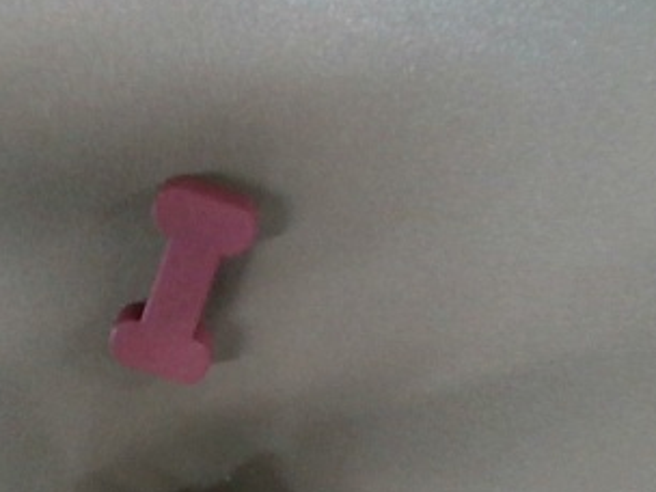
Q: Quick check: how far is the spot at pixel [251, 313] from the spot at pixel [626, 160], in inches?
A: 2.5in
Q: Looking at this photo, what's the depth of the spot at pixel [624, 141], in inches?
A: 5.3in
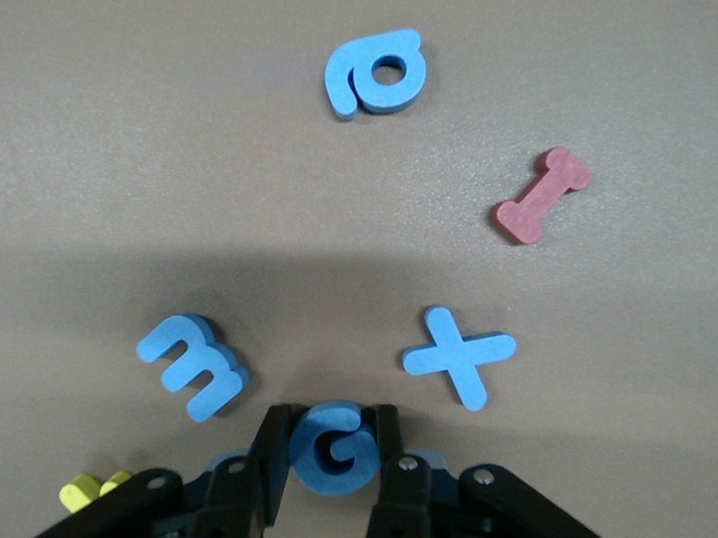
Q: Quick check: how far is the blue letter @ [332, 448] from the dark red letter @ [543, 196], in inches?
A: 4.3in
Q: Looking at this photo, what's the depth of the blue letter @ [332, 448], in inches?
A: 5.8in
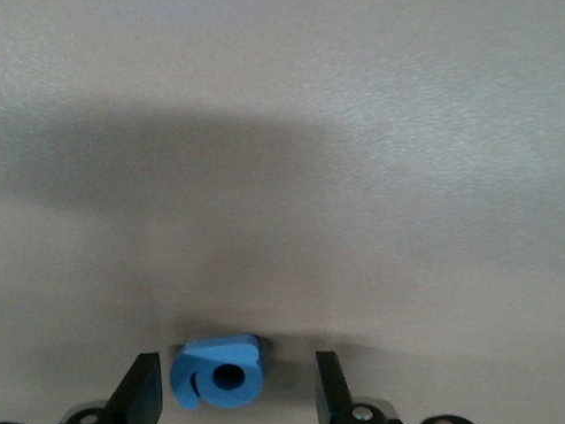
Q: Quick check: how far is the spot at pixel [503, 299] from the blue letter @ [223, 376], in inches?
A: 4.1in
Q: Looking at this photo, what's the depth of the blue letter @ [223, 376], in inches?
A: 6.3in
